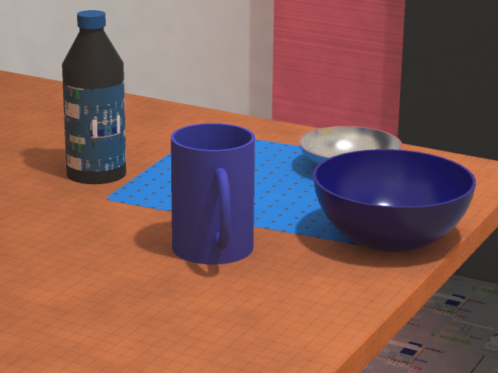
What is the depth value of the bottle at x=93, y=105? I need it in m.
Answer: It's 1.41 meters away.
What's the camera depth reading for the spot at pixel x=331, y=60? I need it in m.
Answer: 3.32 meters or so.
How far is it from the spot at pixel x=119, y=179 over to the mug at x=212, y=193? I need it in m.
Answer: 0.25 meters or so.
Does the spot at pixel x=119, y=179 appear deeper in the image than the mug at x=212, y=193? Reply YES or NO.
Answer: YES
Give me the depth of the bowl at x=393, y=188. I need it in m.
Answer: Maybe 1.37 meters.
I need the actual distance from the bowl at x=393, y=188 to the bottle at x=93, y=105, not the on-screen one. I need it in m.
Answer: Roughly 0.33 meters in a straight line.
